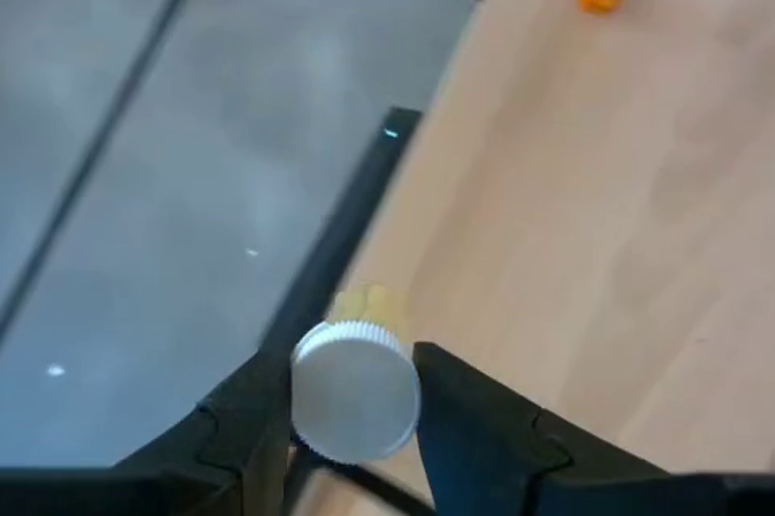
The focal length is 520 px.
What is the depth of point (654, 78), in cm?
25.4
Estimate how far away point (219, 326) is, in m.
1.458
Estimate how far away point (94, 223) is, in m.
1.687
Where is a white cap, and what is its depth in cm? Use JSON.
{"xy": [353, 371], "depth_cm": 9.4}
